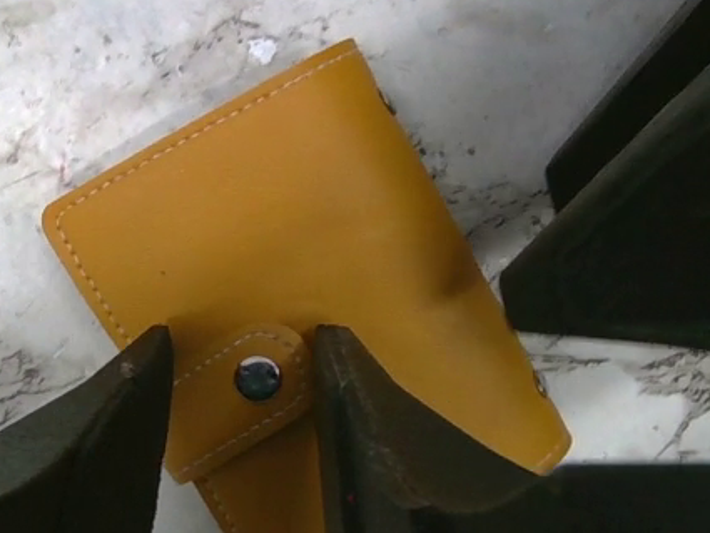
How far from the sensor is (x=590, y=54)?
17.4 centimetres

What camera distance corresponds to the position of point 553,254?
0.399ft

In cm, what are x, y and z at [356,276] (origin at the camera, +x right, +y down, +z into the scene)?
(0.0, 0.2, 15.2)

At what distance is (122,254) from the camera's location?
0.145m

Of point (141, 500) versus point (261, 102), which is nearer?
point (141, 500)

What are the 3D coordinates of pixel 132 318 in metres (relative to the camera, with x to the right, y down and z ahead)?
(-0.046, 0.011, 0.146)

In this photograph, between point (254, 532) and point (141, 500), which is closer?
point (141, 500)

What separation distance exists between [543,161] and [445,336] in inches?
1.99

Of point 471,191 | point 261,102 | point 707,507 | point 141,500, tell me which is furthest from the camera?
point 471,191

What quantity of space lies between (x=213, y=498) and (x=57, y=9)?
0.364 feet

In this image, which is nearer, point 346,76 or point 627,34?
point 346,76

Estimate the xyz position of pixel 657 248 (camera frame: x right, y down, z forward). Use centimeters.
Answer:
(4.4, -0.3, 11.2)

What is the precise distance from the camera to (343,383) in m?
0.111

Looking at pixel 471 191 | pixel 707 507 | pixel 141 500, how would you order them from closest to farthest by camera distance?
pixel 707 507
pixel 141 500
pixel 471 191

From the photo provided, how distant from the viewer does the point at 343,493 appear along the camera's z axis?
0.106 meters

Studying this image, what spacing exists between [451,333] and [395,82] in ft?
0.190

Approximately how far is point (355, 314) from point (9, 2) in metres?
0.100

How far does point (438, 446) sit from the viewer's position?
0.283 ft

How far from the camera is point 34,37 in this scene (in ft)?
0.489

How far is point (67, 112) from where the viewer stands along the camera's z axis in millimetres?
153

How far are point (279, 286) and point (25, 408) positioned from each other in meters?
0.067

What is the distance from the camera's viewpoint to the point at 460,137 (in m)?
0.171
